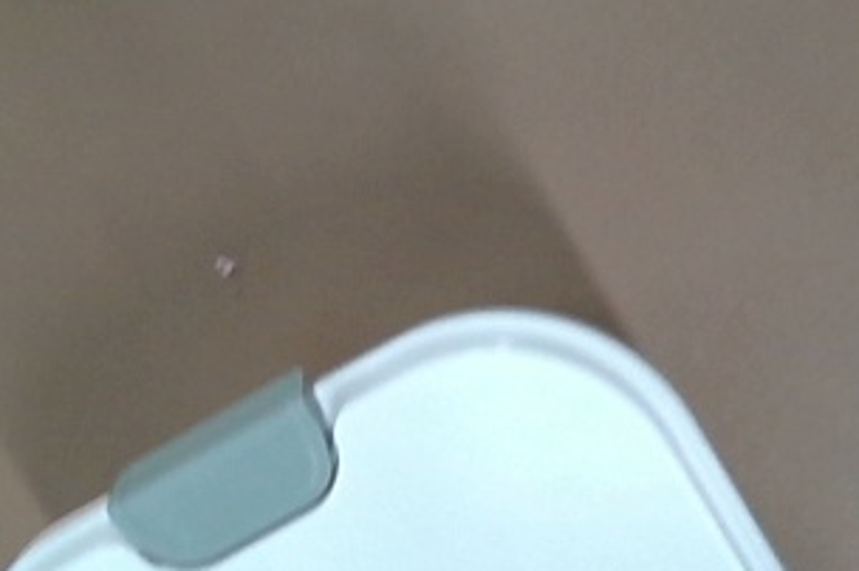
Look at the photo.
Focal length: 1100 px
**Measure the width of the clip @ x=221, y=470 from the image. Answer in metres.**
0.036 metres

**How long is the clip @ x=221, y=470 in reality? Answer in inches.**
2.6 inches

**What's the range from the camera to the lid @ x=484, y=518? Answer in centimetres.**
29.8 centimetres

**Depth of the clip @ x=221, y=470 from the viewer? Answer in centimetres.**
29.4 centimetres

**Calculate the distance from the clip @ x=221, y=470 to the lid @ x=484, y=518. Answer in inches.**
2.8 inches

